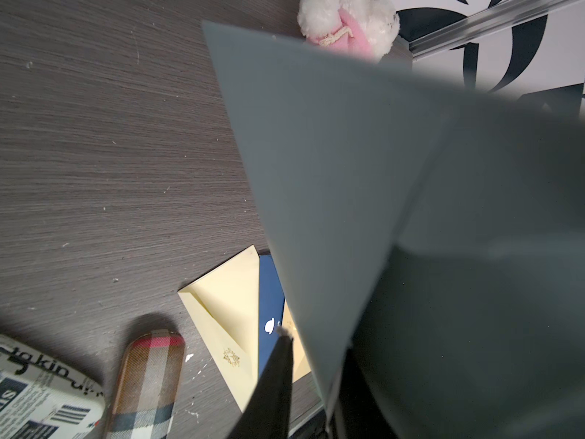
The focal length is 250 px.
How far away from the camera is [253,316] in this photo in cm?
37.3

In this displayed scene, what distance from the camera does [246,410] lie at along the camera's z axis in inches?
2.52

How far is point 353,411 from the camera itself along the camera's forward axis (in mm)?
62

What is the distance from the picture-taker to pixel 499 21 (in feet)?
1.515

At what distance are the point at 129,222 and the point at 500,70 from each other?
2.331 feet

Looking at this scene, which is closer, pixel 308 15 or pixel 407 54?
pixel 308 15

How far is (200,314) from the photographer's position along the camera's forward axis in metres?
0.316

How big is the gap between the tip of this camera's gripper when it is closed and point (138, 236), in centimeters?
25.3

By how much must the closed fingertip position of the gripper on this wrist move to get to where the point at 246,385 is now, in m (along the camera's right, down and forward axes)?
(-0.071, 0.175, 0.267)

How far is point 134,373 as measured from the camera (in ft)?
0.864

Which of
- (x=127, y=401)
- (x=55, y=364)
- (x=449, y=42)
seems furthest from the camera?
(x=449, y=42)

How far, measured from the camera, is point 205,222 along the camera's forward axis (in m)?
0.318

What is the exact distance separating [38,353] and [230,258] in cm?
18.8

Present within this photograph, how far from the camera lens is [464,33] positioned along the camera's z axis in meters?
0.506

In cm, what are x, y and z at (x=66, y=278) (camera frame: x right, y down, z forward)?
(-21.4, 5.2, 24.9)

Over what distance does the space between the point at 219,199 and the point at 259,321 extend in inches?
7.18

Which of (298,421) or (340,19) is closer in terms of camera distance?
(340,19)

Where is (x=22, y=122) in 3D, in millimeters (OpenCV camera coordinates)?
(-227, -77, 219)

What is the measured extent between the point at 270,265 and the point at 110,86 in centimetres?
27.1

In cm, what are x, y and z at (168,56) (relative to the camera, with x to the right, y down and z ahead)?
(-13.6, -16.8, 27.3)

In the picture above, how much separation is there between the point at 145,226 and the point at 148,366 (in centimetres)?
13.6

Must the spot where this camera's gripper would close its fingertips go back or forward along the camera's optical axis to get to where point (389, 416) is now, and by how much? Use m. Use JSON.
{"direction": "back", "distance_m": 0.021}

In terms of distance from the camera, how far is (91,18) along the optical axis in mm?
234

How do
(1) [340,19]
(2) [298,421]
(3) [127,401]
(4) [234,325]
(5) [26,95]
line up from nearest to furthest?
(5) [26,95], (3) [127,401], (1) [340,19], (4) [234,325], (2) [298,421]

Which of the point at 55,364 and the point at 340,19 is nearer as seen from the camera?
the point at 55,364

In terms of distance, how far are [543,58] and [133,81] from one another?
0.682 meters

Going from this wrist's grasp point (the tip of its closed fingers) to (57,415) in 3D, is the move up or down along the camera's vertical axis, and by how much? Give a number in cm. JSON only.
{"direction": "down", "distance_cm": 10.9}
